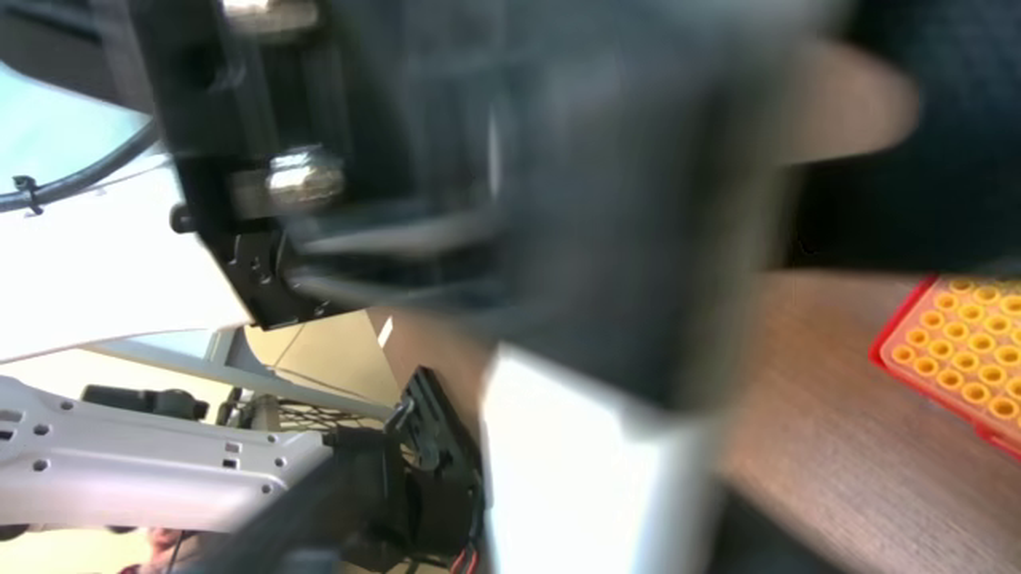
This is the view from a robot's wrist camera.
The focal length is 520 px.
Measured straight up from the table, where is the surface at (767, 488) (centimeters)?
0

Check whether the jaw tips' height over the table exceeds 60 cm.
No

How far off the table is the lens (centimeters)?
32

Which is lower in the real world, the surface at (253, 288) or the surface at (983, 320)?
surface at (983, 320)

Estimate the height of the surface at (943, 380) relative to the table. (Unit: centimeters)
6

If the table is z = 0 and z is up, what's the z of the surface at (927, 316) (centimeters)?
6

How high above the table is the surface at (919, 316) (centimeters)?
6

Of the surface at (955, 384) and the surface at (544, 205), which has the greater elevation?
surface at (544, 205)

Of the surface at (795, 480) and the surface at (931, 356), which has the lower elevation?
surface at (795, 480)

